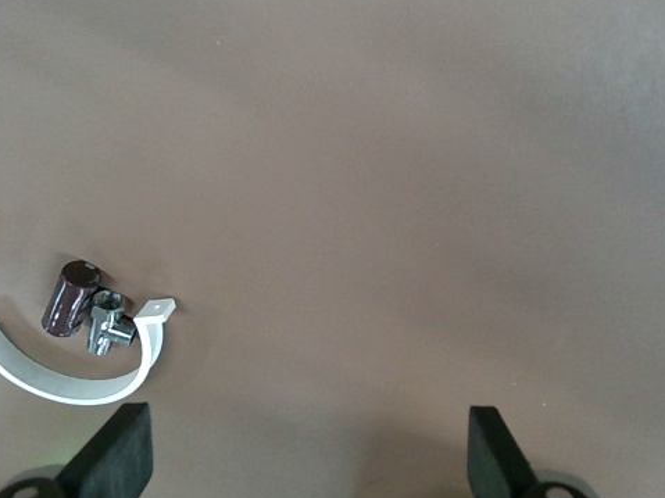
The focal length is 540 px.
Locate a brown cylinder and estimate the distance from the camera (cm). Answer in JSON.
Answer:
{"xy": [70, 296], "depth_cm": 42.0}

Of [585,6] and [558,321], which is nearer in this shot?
[585,6]

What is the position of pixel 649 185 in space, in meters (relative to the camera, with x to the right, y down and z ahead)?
(0.212, -0.043, 0.353)

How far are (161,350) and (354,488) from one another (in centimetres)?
23.8

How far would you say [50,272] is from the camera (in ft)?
1.443

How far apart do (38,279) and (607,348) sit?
46.4cm

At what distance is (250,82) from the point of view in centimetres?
34.5

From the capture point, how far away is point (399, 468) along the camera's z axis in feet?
1.703

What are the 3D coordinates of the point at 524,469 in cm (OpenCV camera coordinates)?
(4.2, 4.8, 11.7)

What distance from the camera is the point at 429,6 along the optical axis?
311 millimetres

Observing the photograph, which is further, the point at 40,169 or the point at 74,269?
the point at 74,269

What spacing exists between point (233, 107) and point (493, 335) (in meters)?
0.263

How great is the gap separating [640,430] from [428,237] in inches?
10.69

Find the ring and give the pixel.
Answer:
[82,390]

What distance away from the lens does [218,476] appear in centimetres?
55.0

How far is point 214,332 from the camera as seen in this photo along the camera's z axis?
1.489 ft

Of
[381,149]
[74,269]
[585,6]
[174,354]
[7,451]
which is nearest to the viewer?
[585,6]

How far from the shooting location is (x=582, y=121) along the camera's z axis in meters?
0.336

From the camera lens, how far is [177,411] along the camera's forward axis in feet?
1.662
